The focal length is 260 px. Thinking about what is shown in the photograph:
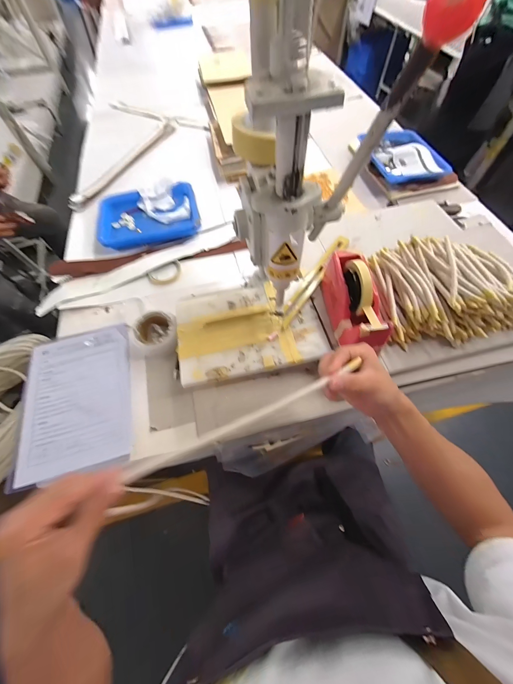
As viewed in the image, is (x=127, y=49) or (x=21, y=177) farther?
(x=21, y=177)

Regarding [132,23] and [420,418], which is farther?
[132,23]

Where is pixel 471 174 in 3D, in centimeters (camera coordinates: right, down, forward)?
(143.6, -111.7, 172.4)

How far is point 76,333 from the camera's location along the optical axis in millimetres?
612

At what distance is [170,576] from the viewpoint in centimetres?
50.5

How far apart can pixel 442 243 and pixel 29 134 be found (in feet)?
8.219

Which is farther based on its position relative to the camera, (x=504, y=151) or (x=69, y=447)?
(x=504, y=151)

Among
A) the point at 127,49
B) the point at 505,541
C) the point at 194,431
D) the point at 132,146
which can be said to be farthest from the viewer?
the point at 127,49

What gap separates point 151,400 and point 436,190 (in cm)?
100.6

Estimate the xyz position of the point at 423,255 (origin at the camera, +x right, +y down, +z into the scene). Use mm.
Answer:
(322, -166, 498)

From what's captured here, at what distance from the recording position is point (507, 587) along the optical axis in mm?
241

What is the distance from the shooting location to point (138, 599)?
0.452 metres

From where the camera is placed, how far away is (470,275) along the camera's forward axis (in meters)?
0.458

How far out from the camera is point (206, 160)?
88.7cm

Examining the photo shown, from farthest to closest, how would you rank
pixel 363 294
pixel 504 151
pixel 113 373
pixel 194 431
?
pixel 504 151, pixel 113 373, pixel 194 431, pixel 363 294

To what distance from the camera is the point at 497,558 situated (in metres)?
0.269

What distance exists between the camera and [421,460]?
36.2 centimetres

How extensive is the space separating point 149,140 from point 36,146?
4.729 feet

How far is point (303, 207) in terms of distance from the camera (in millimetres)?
311

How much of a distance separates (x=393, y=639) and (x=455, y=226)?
32.22 inches

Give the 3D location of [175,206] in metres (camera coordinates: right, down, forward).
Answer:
(-0.240, -0.404, 0.769)

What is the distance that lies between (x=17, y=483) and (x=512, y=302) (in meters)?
0.908

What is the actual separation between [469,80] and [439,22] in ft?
5.946
